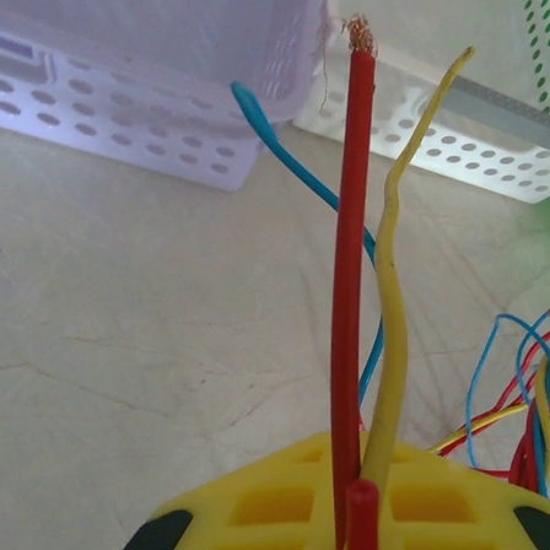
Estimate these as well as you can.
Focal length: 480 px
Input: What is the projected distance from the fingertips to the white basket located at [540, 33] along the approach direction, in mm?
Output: Roughly 372 millimeters
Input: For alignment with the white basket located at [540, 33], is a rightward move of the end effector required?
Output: Yes
